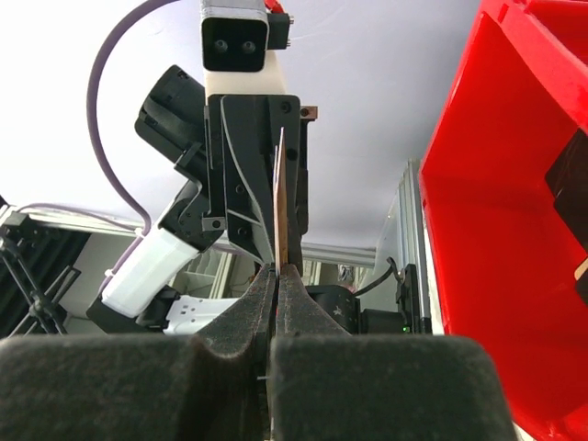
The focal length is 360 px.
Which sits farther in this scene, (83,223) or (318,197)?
(83,223)

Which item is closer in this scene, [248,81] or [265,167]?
[265,167]

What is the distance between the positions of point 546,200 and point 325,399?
247 mm

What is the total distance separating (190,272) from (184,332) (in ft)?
6.491

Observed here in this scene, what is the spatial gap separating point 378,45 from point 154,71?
0.326m

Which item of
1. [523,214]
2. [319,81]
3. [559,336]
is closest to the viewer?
[559,336]

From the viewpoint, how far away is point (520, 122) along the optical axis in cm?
20.8

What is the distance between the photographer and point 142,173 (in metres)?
0.729

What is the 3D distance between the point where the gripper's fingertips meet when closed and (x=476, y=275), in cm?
10.8

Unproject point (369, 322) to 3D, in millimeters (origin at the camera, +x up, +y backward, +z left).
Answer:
(-131, -473, -96)

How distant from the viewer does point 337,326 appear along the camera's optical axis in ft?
0.266

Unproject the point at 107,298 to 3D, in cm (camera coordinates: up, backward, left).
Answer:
(-9.7, -46.3, 24.5)

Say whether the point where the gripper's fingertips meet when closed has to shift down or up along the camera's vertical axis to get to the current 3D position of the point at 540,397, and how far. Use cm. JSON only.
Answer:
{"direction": "down", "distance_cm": 5.2}

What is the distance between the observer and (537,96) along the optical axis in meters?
0.195

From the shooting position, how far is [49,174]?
2.540 ft

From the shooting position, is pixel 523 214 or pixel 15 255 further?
pixel 15 255

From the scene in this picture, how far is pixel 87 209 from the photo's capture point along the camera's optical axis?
2.838 ft

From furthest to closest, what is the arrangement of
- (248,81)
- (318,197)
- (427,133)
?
(318,197) → (427,133) → (248,81)

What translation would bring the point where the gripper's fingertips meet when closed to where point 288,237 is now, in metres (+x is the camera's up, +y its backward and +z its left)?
(0.012, -0.050, -0.001)

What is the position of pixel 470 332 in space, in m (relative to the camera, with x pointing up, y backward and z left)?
(-0.051, -0.166, -0.081)

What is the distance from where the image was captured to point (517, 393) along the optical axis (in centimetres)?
14.8

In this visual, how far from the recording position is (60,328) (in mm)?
800

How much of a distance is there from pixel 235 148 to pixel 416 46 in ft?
1.131

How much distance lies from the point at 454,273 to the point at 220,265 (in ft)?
7.682

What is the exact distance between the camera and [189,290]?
7.839 feet

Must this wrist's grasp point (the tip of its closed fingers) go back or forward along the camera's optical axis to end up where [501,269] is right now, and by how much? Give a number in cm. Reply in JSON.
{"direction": "forward", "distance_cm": 4.3}

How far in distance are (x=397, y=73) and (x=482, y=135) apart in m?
0.310
